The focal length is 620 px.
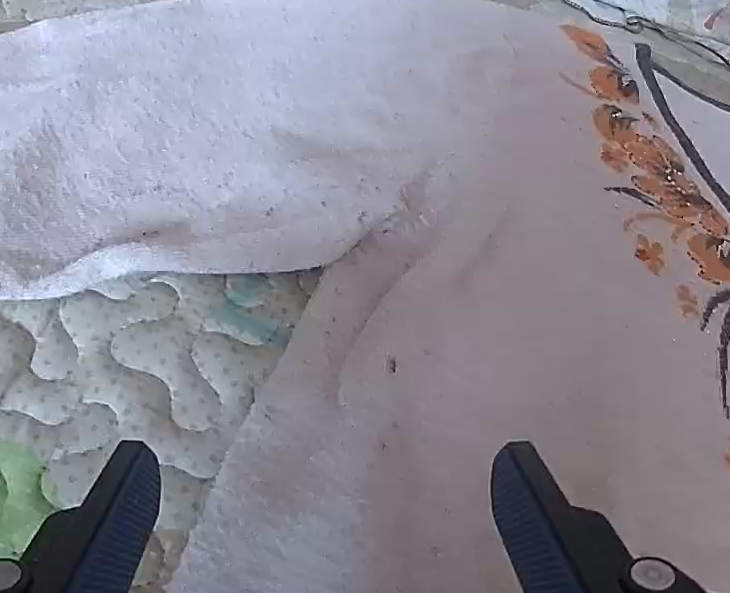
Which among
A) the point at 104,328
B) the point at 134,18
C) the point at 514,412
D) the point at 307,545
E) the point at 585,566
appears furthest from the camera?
the point at 134,18

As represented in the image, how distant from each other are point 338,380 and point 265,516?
0.160ft

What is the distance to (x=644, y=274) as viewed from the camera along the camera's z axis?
0.801 feet

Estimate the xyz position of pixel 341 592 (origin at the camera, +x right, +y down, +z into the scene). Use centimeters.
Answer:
(-0.5, 7.6, 14.5)

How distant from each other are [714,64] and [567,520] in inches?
16.70

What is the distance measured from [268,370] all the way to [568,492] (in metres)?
0.101

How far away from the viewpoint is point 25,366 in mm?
156

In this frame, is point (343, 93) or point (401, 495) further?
point (343, 93)

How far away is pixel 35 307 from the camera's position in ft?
0.550

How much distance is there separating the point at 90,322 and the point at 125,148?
0.075 meters

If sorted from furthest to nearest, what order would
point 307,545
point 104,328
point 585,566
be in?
point 104,328
point 307,545
point 585,566

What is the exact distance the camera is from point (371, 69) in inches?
10.99

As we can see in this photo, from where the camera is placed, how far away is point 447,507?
0.169m

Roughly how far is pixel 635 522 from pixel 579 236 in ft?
0.409

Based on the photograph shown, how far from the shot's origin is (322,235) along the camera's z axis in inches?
8.58

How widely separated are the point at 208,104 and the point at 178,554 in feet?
0.573

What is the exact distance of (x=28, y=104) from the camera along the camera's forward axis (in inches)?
8.07

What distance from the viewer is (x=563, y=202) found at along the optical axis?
0.263 metres

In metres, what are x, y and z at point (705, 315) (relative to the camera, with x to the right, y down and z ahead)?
(0.148, 0.009, 0.237)

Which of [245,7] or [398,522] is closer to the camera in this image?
[398,522]

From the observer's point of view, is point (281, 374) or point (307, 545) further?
point (281, 374)

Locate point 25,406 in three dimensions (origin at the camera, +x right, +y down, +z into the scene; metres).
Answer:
(-0.093, 0.031, 0.149)

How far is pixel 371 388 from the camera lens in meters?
0.184
